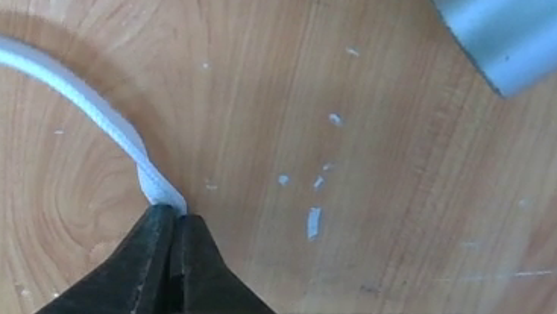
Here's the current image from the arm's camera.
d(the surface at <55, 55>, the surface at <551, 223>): 0.11 m
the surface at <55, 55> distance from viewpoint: 0.13 m
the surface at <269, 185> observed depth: 0.14 m
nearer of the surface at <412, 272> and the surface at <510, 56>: The surface at <510, 56>
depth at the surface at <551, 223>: 0.15 m
